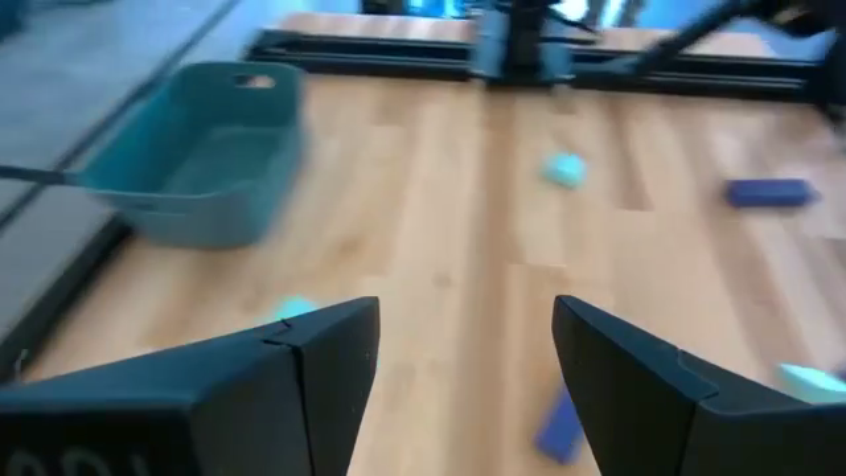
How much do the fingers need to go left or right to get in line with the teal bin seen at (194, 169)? left by 26.1 cm
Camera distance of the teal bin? 45.7 cm
